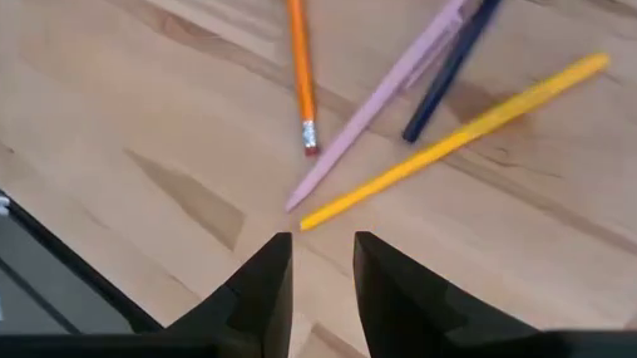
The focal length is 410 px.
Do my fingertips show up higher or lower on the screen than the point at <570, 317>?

Higher.

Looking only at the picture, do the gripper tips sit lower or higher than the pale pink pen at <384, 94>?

Lower.

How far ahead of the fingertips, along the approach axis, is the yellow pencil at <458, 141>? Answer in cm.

Approx. 9 centimetres.

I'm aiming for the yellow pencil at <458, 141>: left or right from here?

Right.

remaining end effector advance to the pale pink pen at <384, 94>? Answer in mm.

Approx. 105 millimetres.

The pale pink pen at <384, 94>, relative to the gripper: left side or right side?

Right.

